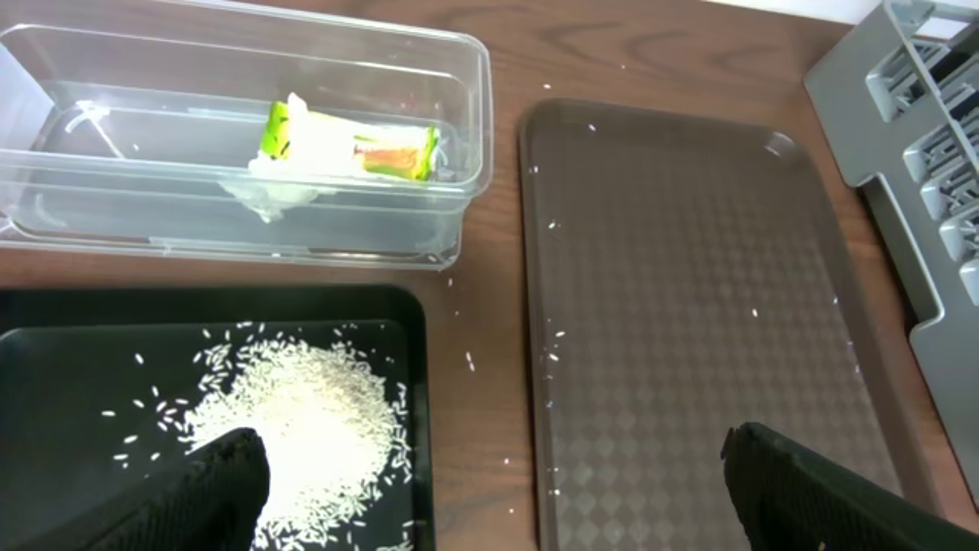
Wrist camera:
Q1. Tool tip moves 40cm along its heading. Still short of the black tray at column 77, row 334 afterwards? Write 1 for yes and 0 for no.
A1. 0

Q2. How far across, left or right, is the black tray at column 77, row 334 from the jaws (cm)? A rough figure will do. Reply in plain English.
A2. The lateral shift required before the jaws line up with the black tray at column 77, row 334 is 26cm to the left.

